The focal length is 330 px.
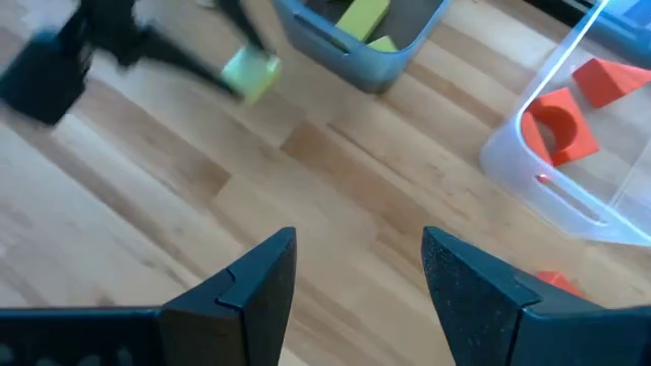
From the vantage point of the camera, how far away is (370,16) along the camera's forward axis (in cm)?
30.9

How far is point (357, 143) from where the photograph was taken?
0.302 m

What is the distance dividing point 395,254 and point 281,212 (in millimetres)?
105

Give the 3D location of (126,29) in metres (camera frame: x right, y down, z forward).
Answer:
(-0.113, -0.085, 0.180)

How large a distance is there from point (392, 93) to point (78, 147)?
0.964ft

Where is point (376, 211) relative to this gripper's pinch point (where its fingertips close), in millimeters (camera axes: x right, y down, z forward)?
(29, 5, 181)

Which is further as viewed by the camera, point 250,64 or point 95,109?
point 95,109

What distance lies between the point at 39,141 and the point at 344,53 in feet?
0.948

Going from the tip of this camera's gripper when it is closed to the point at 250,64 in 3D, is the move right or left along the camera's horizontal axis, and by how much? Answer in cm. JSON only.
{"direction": "left", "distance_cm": 6.6}

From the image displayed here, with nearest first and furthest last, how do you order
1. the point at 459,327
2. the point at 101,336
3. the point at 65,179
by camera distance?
the point at 101,336 → the point at 459,327 → the point at 65,179

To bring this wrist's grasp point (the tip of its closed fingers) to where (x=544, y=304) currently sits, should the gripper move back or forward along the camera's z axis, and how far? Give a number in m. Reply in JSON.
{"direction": "back", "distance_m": 0.050}

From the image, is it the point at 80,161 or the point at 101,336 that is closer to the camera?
the point at 101,336

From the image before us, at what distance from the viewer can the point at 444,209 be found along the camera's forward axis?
29.1cm

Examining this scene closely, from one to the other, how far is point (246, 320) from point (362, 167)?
24.5cm

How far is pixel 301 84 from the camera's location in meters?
0.314

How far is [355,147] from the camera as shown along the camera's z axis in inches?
11.88

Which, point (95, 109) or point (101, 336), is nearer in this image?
point (101, 336)

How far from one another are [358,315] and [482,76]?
9.86 inches

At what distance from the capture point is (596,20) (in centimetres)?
31.2

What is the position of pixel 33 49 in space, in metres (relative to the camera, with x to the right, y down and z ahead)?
(-0.147, -0.067, 0.160)

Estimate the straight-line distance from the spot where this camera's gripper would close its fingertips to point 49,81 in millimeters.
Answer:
178

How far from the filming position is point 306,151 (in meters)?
0.301

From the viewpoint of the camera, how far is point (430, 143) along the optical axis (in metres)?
0.304

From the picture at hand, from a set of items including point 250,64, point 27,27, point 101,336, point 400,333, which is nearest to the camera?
point 101,336

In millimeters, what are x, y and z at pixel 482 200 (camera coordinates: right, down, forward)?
(134, 14, 294)

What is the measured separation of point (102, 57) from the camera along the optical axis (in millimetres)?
319

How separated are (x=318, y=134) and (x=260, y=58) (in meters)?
0.098
